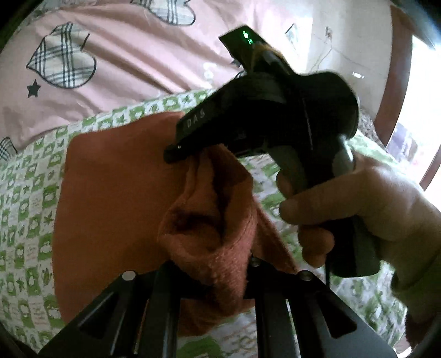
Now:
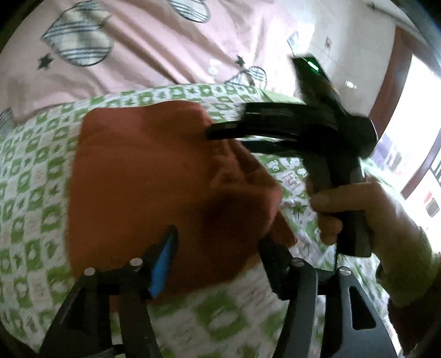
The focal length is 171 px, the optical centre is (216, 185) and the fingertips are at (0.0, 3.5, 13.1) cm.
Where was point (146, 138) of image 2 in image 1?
[130, 157]
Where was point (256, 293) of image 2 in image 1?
[246, 341]
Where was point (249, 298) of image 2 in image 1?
[237, 346]
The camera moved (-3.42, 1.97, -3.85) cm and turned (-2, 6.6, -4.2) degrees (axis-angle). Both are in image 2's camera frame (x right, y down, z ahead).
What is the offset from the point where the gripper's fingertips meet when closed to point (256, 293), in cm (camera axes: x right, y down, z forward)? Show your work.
Match in image 1: (246, 341)
Lens distortion: significant, but it mostly cancels in the depth
Corrected for the turn = (246, 341) rotated by (2, -6.6, 4.2) degrees = (215, 330)
Disparity in x = 215 - 256 = -41 px
Pixels from centre = 215 - 216 = -1 px
Depth = (focal length * move right - pixels from centre * move ahead) / disparity = (171 * (-3.42) - (-1) * (-3.85)) / (-41) = (-584.82 - 3.85) / (-41) = -588.67 / (-41) = 14.4 cm
Right of the camera ~ 4.0 cm
Down from the camera ~ 11.0 cm
Offset = (right, down, depth) - fingertips = (4.0, 11.0, 14.4) - (0.0, 3.5, 13.1) = (4.0, 7.5, 1.3) cm
Is that point where the fingertips would close? no
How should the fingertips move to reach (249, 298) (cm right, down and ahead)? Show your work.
Match in image 1: (237, 346)
Lens distortion: too large to triangulate
Depth ~ 13.3 cm
Right of the camera ~ 3.0 cm
Down from the camera ~ 10.6 cm
Offset = (right, down, depth) - fingertips = (3.0, 10.6, 13.3) - (0.0, 3.5, 13.1) = (3.0, 7.1, 0.2) cm
Is that point where the fingertips would close? no
